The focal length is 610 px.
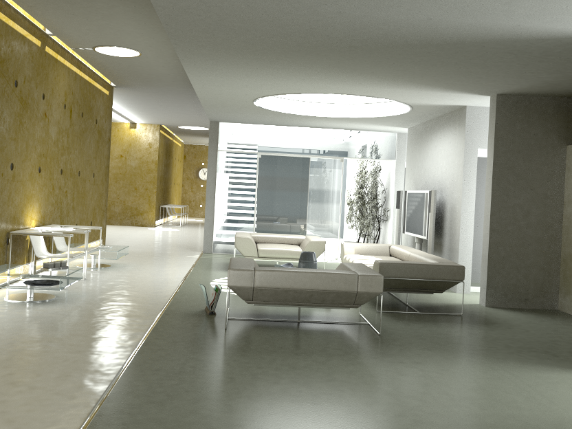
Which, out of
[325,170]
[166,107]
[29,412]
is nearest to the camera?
[29,412]

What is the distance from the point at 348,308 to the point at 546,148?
3.64 metres

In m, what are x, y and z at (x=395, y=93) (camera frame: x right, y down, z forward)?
(1.45, -1.60, 8.01)

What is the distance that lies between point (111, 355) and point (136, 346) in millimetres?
328

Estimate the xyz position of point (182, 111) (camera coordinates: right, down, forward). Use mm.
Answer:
(-2687, -2688, 15736)

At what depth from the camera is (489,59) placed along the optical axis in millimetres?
5870

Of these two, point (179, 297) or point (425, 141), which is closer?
point (179, 297)

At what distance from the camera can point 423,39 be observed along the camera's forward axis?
17.3 feet

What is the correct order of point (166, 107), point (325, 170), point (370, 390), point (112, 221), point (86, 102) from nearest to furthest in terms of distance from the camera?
point (370, 390), point (86, 102), point (325, 170), point (166, 107), point (112, 221)

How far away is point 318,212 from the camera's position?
12.6 metres

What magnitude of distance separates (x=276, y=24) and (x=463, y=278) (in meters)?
3.76

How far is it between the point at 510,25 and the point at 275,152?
26.4ft

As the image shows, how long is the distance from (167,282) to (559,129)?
554cm

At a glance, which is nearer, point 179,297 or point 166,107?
point 179,297

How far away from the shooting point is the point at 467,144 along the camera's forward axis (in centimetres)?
875

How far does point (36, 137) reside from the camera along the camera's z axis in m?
8.08

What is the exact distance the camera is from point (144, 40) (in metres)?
8.32

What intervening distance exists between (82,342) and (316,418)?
2306 mm

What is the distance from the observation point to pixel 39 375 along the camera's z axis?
161 inches

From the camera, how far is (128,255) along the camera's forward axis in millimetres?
11340

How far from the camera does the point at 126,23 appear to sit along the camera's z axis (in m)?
7.48

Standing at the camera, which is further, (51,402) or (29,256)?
(29,256)

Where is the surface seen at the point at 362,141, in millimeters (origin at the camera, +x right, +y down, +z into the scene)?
(1595, -1511, 12655)
